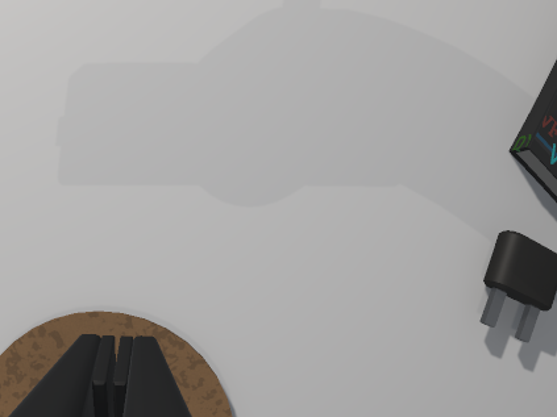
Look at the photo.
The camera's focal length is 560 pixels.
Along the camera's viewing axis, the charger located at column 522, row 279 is 22.7 centimetres out.
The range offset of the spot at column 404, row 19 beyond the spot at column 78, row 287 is 3.8 centimetres.
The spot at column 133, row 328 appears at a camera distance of 20.0 centimetres.
